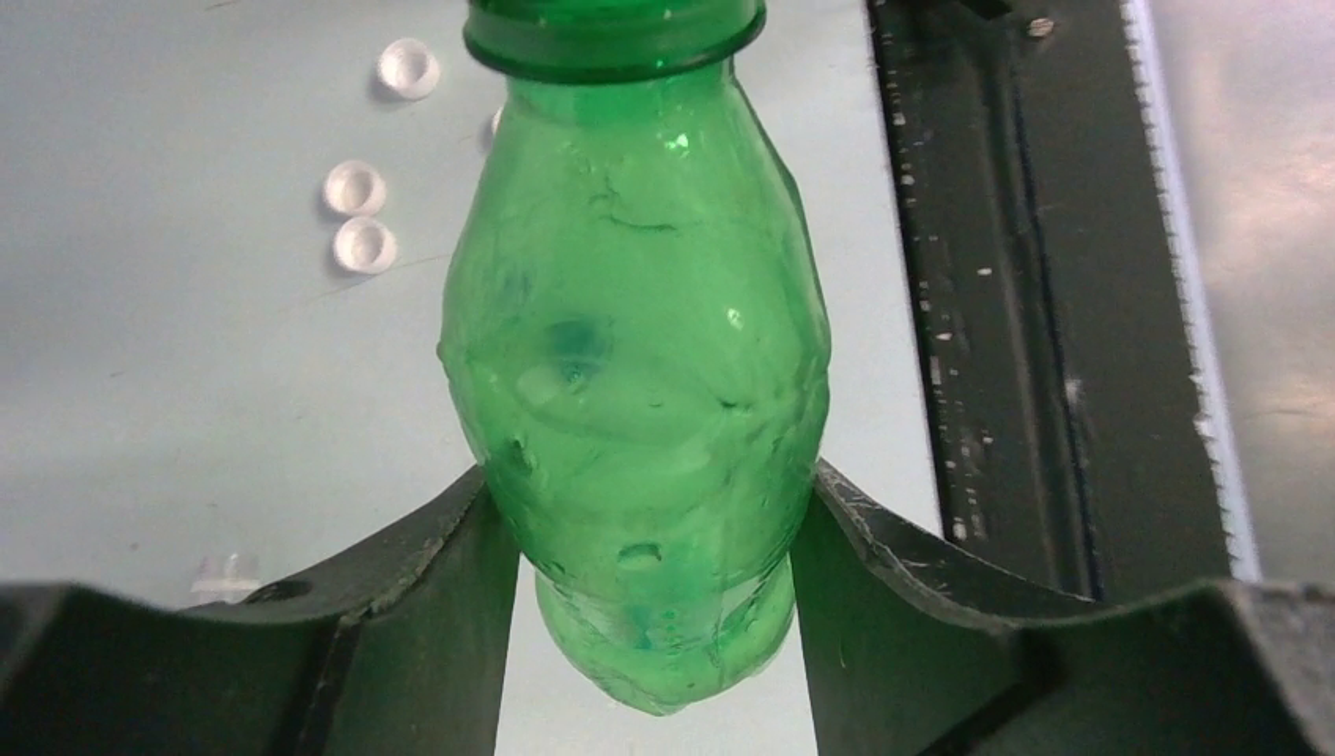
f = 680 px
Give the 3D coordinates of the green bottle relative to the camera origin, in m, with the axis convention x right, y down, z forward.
-0.004, -0.006, 0.084
